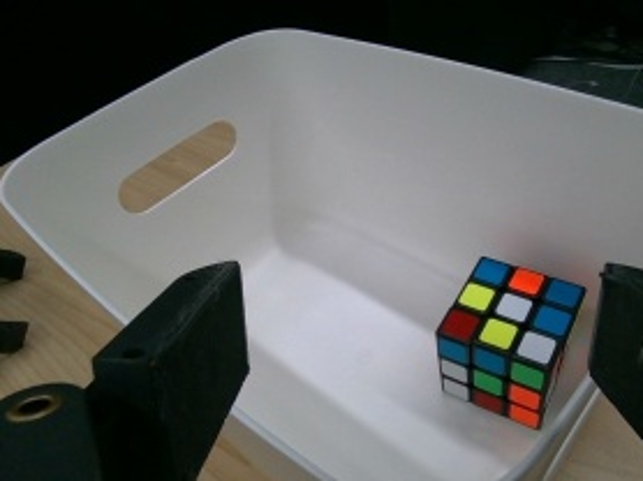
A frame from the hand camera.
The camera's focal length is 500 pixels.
<question>how wide the multicoloured puzzle cube is? Use a full sentence.</question>
<answer>The multicoloured puzzle cube measures 5.6 centimeters across.</answer>
<question>From this vantage point, how far off is the white bin? Use a full sentence.</question>
<answer>From the lens, the white bin is about 29.5 centimeters away.</answer>
